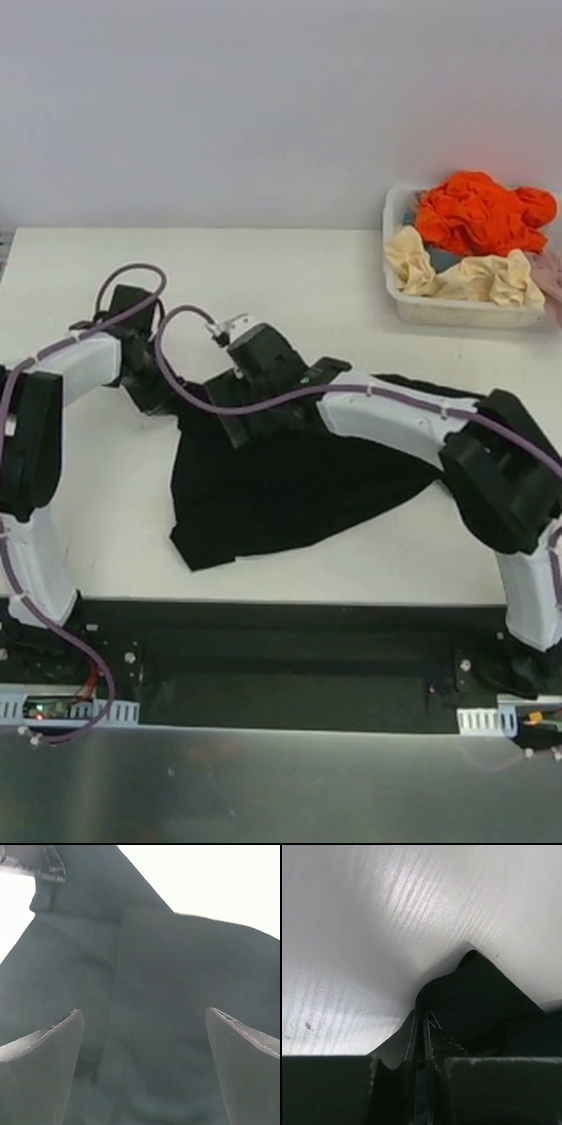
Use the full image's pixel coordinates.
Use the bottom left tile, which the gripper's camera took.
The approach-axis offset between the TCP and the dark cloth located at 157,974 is 6.1 cm.
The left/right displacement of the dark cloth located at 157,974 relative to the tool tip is 1.2 cm right.
